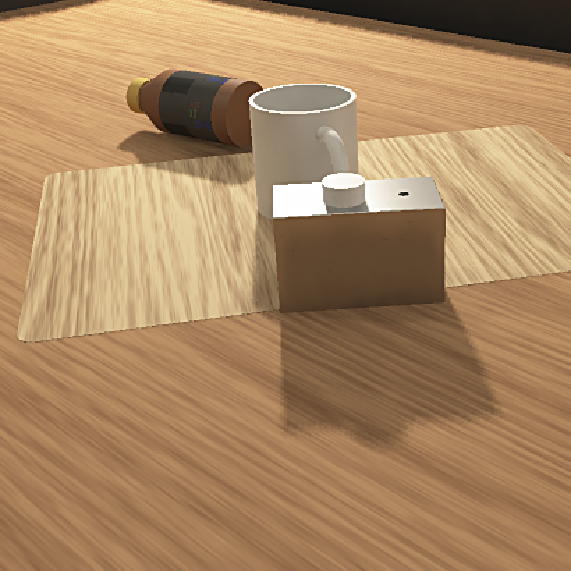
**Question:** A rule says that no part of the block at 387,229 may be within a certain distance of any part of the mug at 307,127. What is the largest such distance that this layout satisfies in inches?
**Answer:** 1.6

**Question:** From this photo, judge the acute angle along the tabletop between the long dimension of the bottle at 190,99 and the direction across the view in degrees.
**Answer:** 37

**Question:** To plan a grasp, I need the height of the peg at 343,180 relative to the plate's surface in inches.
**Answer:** 0.4

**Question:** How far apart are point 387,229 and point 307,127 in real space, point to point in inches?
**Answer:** 5.1

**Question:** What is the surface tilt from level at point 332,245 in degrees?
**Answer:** 90

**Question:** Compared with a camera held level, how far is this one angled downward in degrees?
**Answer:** 27

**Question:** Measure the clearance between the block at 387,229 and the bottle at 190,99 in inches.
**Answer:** 8.9

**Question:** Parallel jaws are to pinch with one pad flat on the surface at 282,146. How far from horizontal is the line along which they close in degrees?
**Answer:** 0

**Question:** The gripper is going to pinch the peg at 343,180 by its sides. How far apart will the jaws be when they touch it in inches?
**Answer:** 0.9

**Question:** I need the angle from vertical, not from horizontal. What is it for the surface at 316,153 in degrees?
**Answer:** 0

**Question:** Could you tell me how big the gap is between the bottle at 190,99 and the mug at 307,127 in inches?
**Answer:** 3.6

